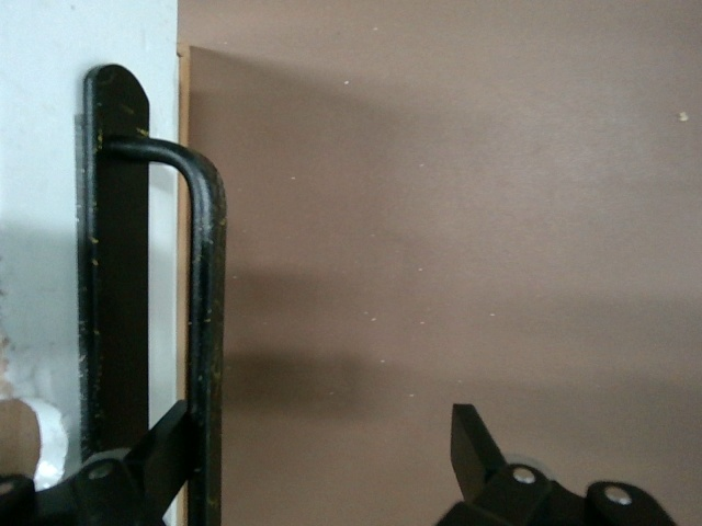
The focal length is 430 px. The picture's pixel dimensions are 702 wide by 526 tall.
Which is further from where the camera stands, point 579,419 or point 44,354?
point 579,419

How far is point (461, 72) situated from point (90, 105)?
0.211 metres

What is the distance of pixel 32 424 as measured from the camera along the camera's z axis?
124mm

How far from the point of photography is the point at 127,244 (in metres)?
0.149

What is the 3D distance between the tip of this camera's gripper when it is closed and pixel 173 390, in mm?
77

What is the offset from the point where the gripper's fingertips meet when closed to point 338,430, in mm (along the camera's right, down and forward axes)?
(-1, 51, 131)

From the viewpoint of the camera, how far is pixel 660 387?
0.274m

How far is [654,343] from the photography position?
27.2 centimetres

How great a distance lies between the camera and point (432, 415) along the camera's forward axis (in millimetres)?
289

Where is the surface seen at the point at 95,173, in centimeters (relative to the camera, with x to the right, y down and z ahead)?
(-8.2, -3.0, 13.4)

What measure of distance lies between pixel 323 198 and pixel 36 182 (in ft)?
0.571

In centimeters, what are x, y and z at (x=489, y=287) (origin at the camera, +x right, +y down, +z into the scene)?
(8.8, 1.3, 27.6)

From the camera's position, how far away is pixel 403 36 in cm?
26.4

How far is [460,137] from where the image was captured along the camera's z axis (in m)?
0.268

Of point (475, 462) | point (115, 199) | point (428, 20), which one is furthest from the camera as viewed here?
point (428, 20)

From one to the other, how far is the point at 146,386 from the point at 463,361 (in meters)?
0.196

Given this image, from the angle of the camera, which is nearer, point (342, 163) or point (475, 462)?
point (475, 462)

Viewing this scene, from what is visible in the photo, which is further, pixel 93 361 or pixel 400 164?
pixel 400 164

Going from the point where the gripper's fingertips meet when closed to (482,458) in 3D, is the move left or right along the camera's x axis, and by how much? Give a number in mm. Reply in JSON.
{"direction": "right", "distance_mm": 45}

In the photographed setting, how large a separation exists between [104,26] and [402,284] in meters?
0.202

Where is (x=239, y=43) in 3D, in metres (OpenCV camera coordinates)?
(-0.074, -0.145, 0.272)

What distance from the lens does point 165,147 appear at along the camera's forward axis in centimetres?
13.2

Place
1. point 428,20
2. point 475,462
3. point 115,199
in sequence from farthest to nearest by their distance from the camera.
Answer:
point 428,20 > point 115,199 > point 475,462

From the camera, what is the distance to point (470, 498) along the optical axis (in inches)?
4.55

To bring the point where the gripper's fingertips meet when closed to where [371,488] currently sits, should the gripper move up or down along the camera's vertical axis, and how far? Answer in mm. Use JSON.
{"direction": "down", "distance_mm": 93}

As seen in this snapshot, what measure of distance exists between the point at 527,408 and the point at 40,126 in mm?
295

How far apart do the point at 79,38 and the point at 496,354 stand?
0.267 metres
